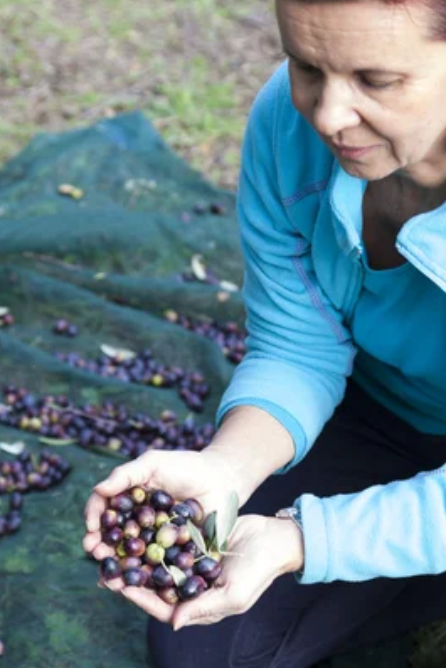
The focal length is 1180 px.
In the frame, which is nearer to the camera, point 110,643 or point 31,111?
point 110,643

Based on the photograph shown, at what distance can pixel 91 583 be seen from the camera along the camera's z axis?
3.28 m

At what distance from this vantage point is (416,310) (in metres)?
2.58

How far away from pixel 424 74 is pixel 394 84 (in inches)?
2.1

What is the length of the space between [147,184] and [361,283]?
2.41 metres

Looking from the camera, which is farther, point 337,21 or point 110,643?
point 110,643

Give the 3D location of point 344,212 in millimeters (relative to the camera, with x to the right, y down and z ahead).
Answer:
(252, -252, 2466)

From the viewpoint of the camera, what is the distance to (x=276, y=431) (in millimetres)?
2669

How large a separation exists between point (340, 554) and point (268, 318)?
26.1 inches

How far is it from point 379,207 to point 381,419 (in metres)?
0.64

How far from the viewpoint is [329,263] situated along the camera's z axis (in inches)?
105

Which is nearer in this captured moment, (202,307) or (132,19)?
(202,307)

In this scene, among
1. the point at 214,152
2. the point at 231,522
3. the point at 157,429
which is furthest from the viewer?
the point at 214,152

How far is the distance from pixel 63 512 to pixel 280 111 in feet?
4.89

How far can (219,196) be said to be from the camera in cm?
493

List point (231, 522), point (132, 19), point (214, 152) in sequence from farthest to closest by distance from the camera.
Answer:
point (132, 19) > point (214, 152) > point (231, 522)

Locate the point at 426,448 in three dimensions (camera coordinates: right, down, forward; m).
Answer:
(0.50, 0.28, 2.91)

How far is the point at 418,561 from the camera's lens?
2344 mm

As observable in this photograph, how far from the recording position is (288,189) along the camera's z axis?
2.63 meters

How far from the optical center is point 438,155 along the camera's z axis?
2.34 m

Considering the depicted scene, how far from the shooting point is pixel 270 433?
2656 mm

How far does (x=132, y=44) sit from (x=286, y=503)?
13.1 ft

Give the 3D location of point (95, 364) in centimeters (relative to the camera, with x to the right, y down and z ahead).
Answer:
(-45, 11, 417)
